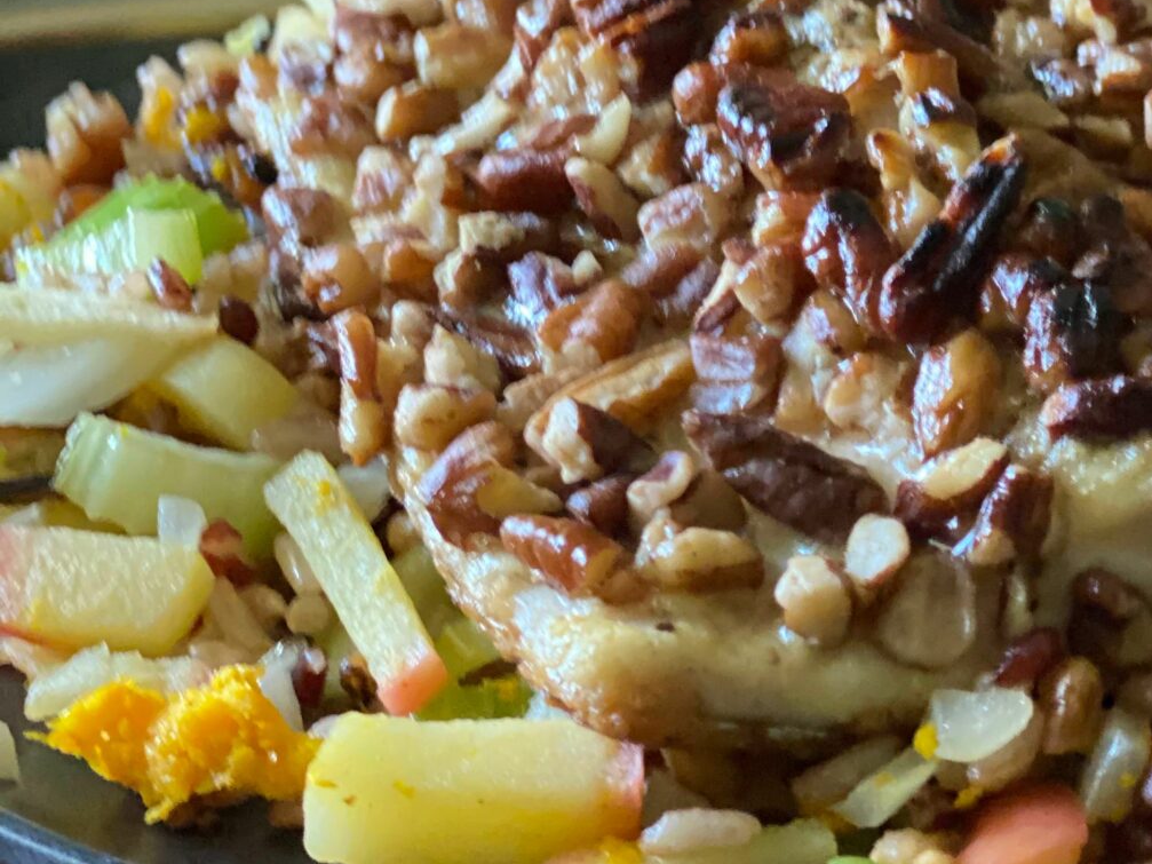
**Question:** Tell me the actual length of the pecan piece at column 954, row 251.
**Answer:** 2.2 cm

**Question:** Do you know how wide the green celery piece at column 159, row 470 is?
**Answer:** 1.1 cm

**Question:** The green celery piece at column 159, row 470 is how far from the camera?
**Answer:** 32.6 cm

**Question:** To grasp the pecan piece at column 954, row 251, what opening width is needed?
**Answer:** 0.7 cm

